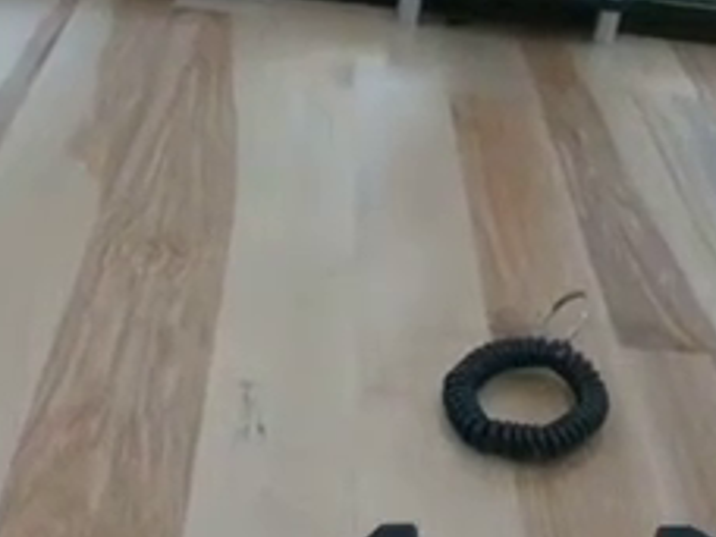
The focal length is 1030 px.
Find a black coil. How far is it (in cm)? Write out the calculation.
Position in the image: (494, 438)
Opposite edges: (444, 398), (607, 398)
Size in the image = 607 - 444 = 163 px
Physical size ≈ 4.9 cm
Depth = focal length · physical size / size in the image = 1030 · 4.9 / 163 = 31.0 cm
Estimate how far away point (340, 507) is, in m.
0.266
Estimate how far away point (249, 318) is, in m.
0.320
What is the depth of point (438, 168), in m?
0.413
